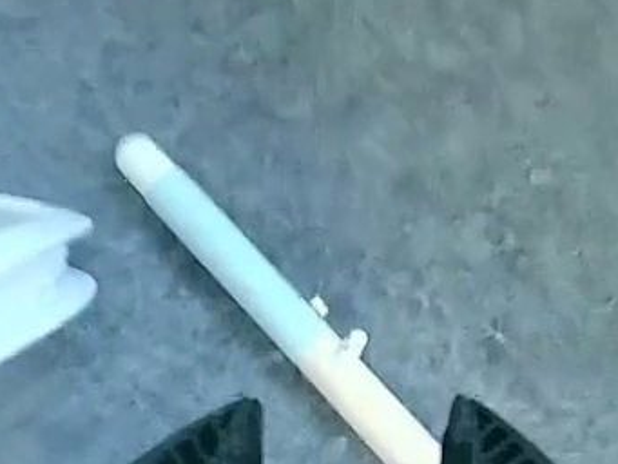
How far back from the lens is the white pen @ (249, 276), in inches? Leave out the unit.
7.7
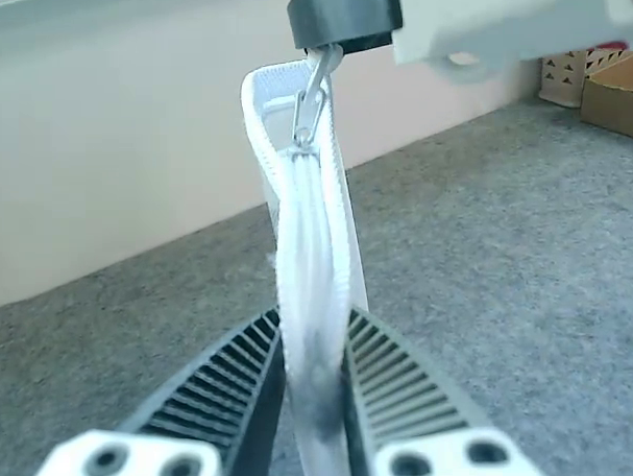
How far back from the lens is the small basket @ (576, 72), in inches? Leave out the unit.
21.6
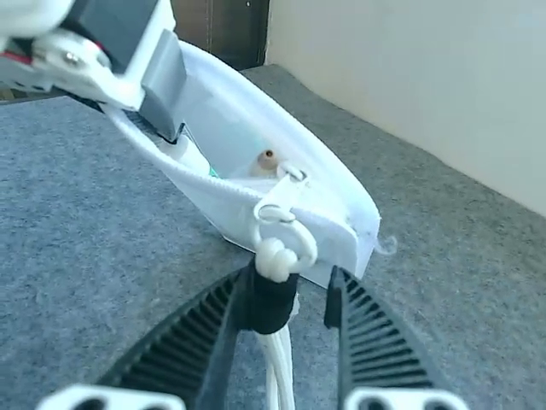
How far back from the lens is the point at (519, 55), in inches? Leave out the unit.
15.3
